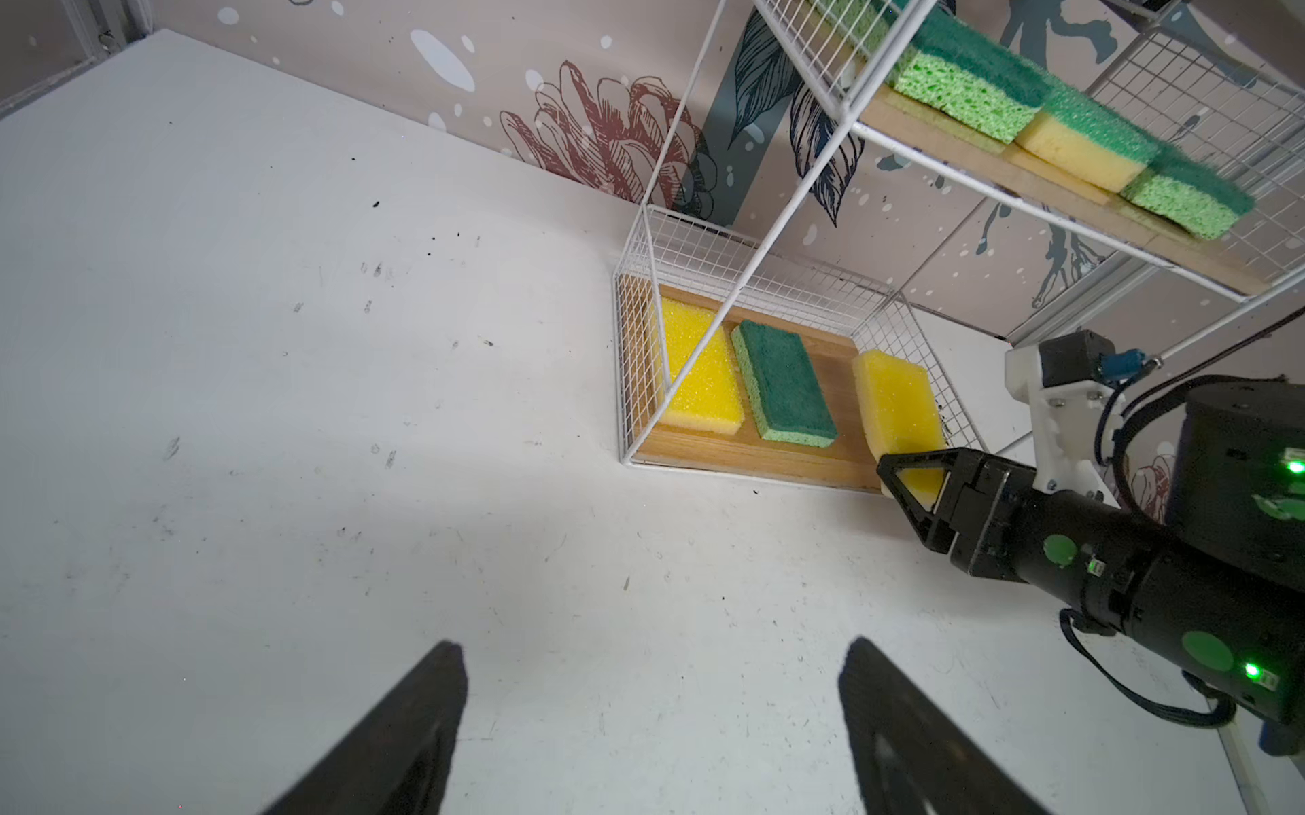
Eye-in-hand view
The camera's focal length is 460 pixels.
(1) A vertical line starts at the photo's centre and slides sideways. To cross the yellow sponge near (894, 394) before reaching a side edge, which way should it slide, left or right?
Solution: right
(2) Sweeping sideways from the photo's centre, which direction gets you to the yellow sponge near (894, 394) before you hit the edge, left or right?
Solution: right
